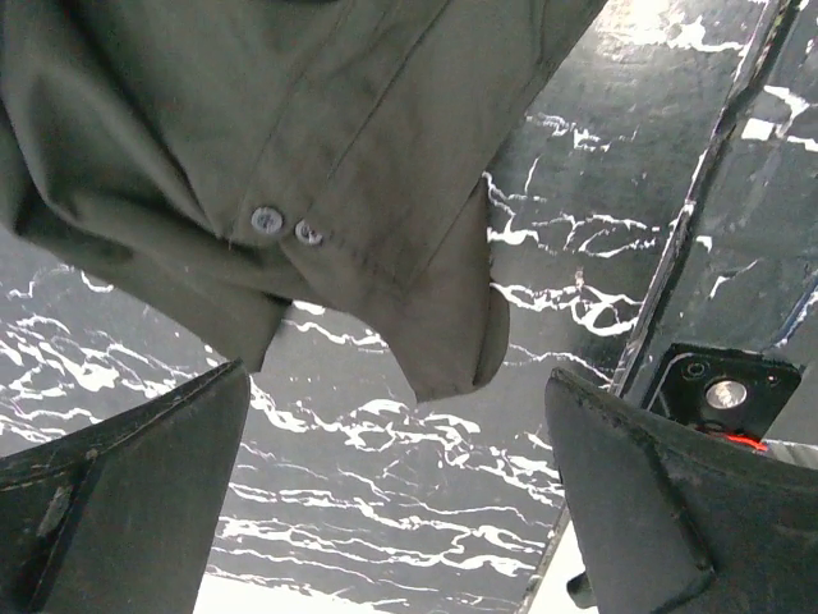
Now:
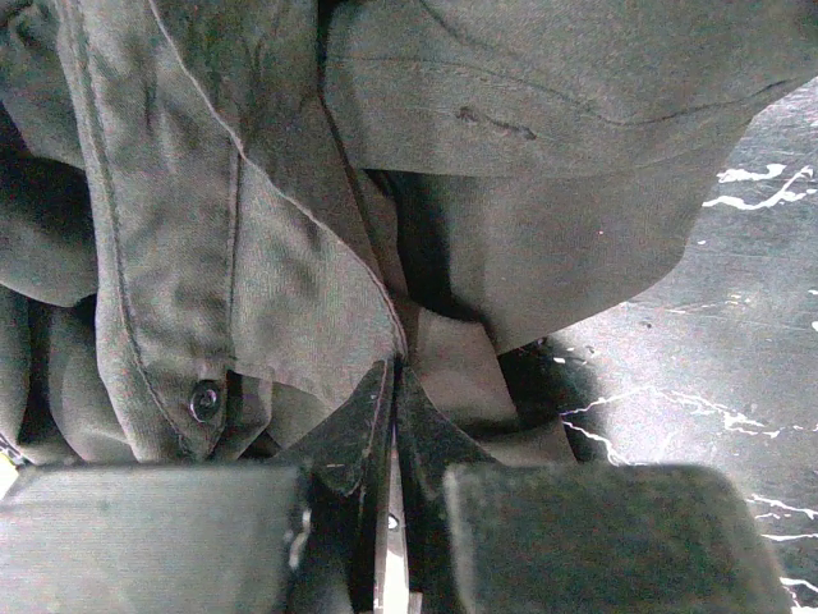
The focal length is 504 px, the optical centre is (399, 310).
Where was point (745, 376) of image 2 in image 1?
[589, 91]
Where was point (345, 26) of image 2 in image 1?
out of view
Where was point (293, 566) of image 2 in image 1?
on the gripper
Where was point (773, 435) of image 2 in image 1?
[606, 148]
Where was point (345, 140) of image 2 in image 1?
out of view
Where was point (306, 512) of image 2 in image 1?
on the gripper
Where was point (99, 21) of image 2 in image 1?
out of view
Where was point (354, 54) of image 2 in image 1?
out of view
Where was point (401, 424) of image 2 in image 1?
on the gripper
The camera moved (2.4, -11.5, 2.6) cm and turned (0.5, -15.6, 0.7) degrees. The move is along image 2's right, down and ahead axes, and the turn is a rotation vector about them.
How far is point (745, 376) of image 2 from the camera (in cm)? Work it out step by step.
Match in image 1: (589, 91)
Lens distortion: small
Without the rotation = (589, 91) rotated by (-0.5, 15.6, -0.7) degrees = (764, 58)
Disparity in y = 58 - 376 = -318 px
Pixels from centre = 58 - 310 = -252 px
Depth = (focal length * move down - pixels from centre * move ahead) / disparity = (504 * (-11.5) - (-252) * 2.6) / (-318) = (-5796 - (-655.2)) / (-318) = -5140.8 / (-318) = 16.2 cm
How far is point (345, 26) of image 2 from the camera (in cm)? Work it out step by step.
Match in image 1: out of view, so can't triangulate
Depth ~ 10.8 cm
